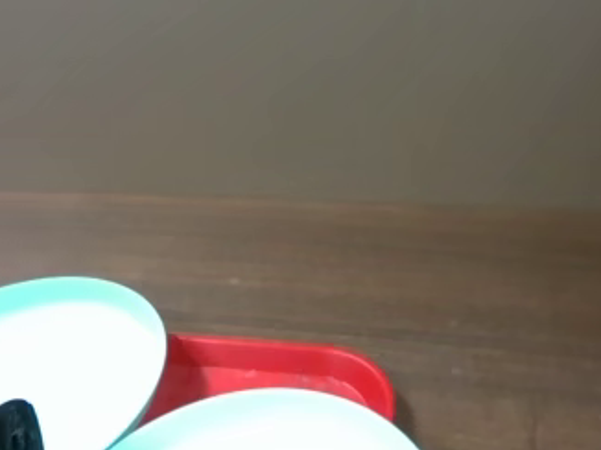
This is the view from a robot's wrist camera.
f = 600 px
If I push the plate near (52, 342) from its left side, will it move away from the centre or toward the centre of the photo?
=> Toward the centre.
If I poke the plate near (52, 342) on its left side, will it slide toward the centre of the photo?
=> Yes.
